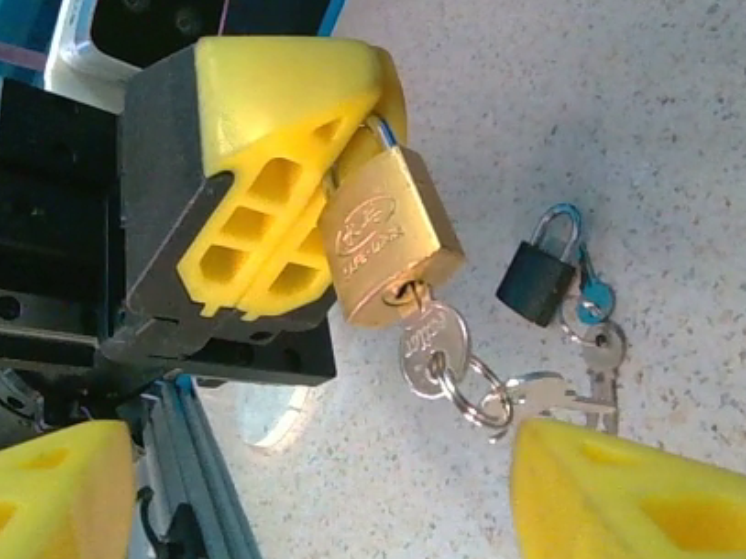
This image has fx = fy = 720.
(1) From the camera's view, which side of the brass padlock located at (387, 230) faces away from the small dark padlock located at (537, 279), right or left, so a sideways reach there won't hit the small dark padlock located at (537, 279)?
Solution: left
(2) Starting at the small dark padlock located at (537, 279) in the picture, which direction, left or right, leads horizontally to the brass padlock located at (387, 230)?
Solution: left
